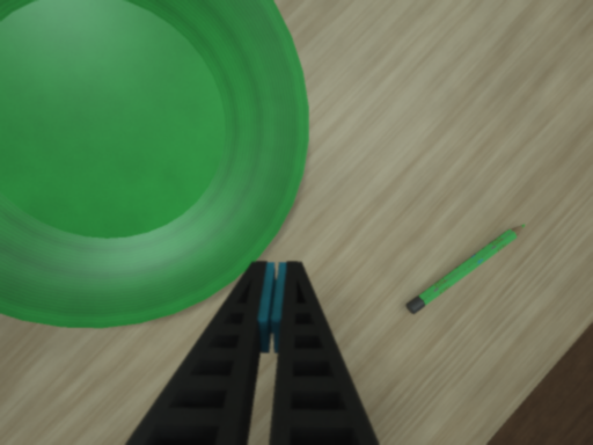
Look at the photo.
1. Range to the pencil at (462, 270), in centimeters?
Depth: 30.9 cm.
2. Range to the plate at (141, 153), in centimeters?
Depth: 23.0 cm.
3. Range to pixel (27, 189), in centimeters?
Depth: 21.7 cm.
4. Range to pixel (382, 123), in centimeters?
Depth: 27.6 cm.
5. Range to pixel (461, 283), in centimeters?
Depth: 32.3 cm.
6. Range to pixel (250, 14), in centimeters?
Depth: 22.2 cm.
